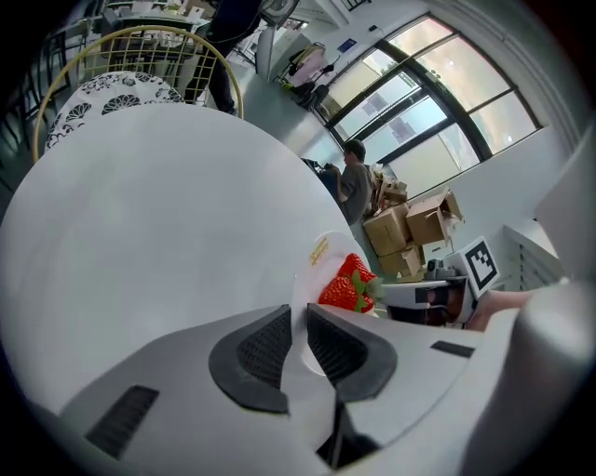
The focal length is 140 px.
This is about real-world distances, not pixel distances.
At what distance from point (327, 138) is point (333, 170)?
6.999ft

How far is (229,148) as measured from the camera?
164 mm

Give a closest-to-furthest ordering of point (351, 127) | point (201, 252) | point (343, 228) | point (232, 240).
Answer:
1. point (201, 252)
2. point (232, 240)
3. point (343, 228)
4. point (351, 127)

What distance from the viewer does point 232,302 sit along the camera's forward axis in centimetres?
10.9

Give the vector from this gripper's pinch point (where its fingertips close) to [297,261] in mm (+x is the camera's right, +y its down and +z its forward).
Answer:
(-11, -23, 61)

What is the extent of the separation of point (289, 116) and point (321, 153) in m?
0.871

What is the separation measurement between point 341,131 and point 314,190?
11.704 ft

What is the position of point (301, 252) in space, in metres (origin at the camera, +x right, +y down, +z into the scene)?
(0.002, 0.020, 0.180)

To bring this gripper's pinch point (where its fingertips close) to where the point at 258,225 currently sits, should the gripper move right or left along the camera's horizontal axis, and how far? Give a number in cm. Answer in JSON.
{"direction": "left", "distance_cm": 5.4}

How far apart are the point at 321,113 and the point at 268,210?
4.115 m

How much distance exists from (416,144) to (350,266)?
11.036ft

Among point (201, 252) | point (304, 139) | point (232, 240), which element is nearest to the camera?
point (201, 252)

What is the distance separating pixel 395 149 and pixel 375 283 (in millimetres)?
3319

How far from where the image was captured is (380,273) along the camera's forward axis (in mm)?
1897

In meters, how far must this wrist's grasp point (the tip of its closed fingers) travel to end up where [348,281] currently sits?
0.054

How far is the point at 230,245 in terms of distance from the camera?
0.127 m

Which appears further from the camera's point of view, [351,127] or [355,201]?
[351,127]

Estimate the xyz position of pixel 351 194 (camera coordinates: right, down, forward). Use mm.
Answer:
(388, -320, 997)

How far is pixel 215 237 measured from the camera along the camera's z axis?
0.394 feet

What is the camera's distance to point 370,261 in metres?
1.810

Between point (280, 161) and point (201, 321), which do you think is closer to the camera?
point (201, 321)

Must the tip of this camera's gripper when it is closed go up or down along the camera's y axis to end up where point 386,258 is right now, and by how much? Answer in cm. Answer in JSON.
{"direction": "down", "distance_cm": 26.9}

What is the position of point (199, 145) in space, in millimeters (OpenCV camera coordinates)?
(-125, -115, 135)

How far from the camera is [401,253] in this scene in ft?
5.602

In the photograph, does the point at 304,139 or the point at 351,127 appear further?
the point at 351,127

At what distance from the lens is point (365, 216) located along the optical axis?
211.1 cm

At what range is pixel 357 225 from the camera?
6.199ft
